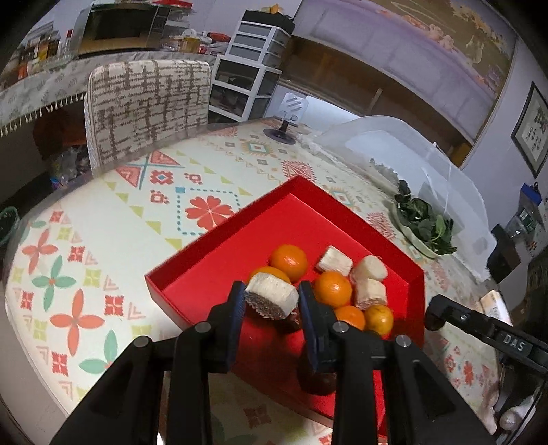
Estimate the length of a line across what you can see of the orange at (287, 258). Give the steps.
Real span ~ 3.4 cm
Edge pixels: (275, 249), (305, 273)
Apparent span = sqrt((305 - 275)**2 + (273 - 249)**2) = 38 px
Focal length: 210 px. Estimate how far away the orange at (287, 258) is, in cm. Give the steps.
Distance = focal length * real span / apparent span = 210 * 3.4 / 38 = 18.8 cm
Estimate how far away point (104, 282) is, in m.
0.126
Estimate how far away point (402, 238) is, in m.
0.359
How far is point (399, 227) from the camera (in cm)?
38.2
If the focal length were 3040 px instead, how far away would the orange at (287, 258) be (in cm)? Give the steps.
Distance = focal length * real span / apparent span = 3040 * 3.4 / 38 = 272.0 cm
